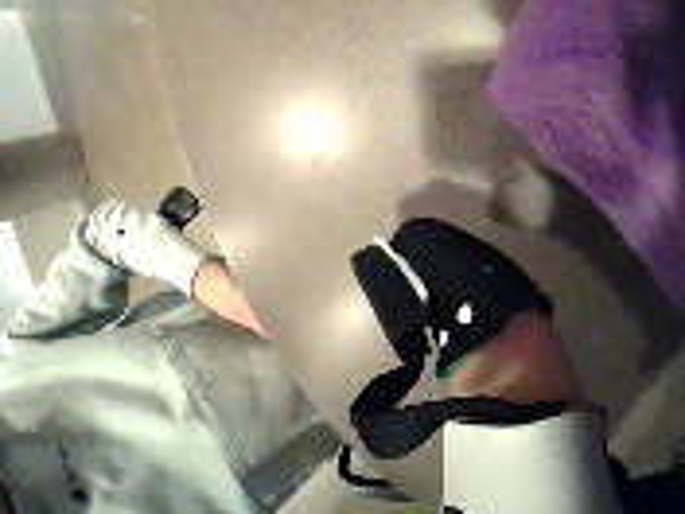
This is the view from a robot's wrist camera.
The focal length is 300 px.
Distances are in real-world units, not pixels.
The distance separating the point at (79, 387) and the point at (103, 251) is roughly 7.4 inches.
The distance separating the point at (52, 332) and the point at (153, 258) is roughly 8.2 inches.
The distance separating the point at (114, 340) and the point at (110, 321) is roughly 4.5 inches.
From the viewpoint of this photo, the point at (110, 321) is 14.5 inches away.
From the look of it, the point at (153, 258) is 12.0 inches from the camera.
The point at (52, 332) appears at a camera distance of 11.5 inches.
